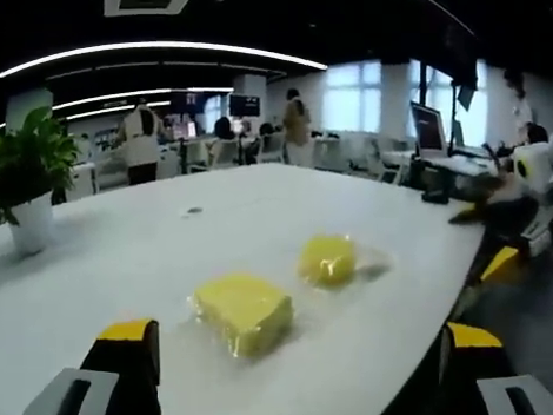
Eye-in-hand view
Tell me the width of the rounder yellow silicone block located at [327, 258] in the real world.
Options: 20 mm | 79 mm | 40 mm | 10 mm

79 mm

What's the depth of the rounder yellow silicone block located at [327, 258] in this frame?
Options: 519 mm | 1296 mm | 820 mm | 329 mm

329 mm

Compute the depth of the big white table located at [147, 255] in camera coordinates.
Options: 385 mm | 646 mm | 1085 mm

385 mm

